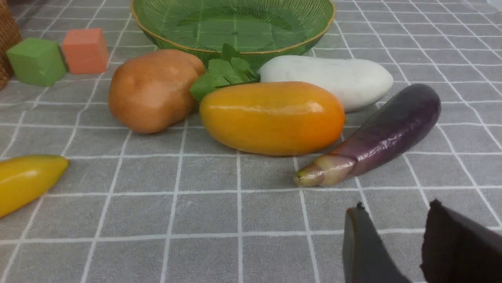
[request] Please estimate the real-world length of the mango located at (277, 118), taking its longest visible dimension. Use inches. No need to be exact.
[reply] In real life, the mango located at (277, 118) is about 4 in long.
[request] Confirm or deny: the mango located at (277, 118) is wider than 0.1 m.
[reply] no
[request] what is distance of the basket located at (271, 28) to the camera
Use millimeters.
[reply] The camera sees the basket located at (271, 28) at a depth of 490 mm.
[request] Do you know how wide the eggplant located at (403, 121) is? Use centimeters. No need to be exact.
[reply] The breadth of the eggplant located at (403, 121) is about 4 cm.
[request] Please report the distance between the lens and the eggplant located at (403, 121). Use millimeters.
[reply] Measured from the camera, the eggplant located at (403, 121) is 293 mm away.
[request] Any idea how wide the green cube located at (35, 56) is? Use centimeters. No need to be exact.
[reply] Side to side, the width of the green cube located at (35, 56) is about 5 cm.
